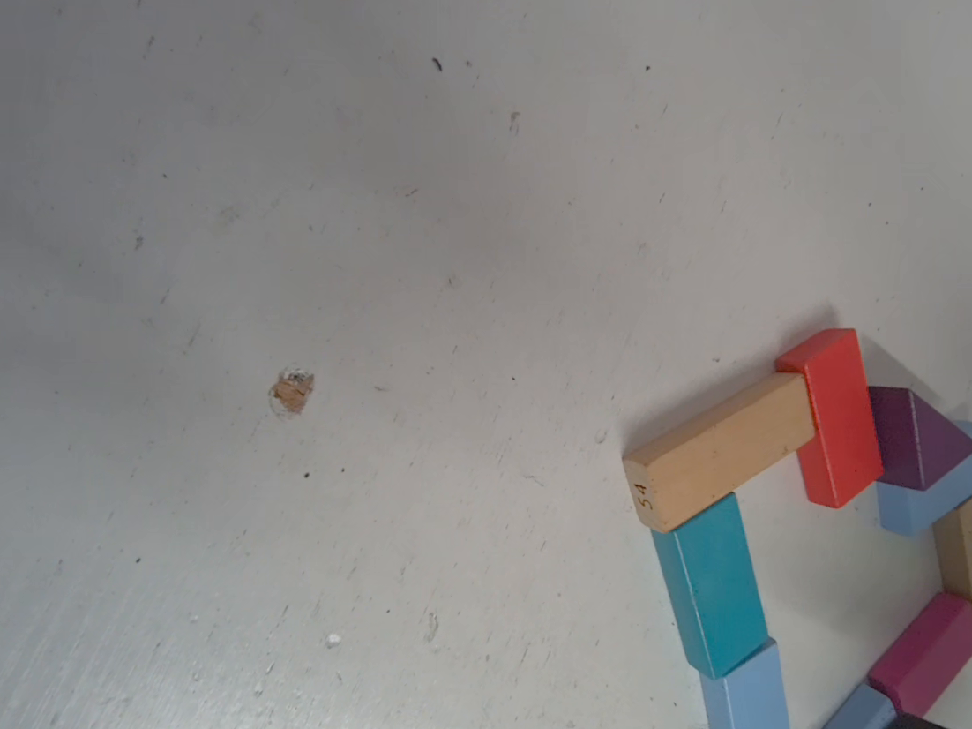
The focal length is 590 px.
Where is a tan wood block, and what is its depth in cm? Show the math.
Position in the image: (733, 440)
Opposite edges: (702, 412), (741, 483)
Size in the image = sqrt((741 - 702)**2 + (483 - 412)**2) = 81 px
True size ~ 2.9 cm
Depth = focal length * true size / size in the image = 590 * 2.9 / 81 = 21.1 cm
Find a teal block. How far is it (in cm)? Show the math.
Position in the image: (703, 551)
Opposite edges: (671, 601), (754, 578)
Size in the image = sqrt((754 - 671)**2 + (601 - 578)**2) = 86 px
True size ~ 3.4 cm
Depth = focal length * true size / size in the image = 590 * 3.4 / 86 = 23.3 cm
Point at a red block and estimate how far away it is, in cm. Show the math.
Position in the image: (839, 459)
Opposite edges: (813, 336), (851, 499)
Size in the image = sqrt((851 - 813)**2 + (499 - 336)**2) = 167 px
True size ~ 6.5 cm
Depth = focal length * true size / size in the image = 590 * 6.5 / 167 = 23.0 cm
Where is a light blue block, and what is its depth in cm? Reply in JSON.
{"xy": [744, 698], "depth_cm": 23.1}
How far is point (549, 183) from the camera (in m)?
0.187
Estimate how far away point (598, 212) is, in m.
0.196
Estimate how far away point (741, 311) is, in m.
0.228
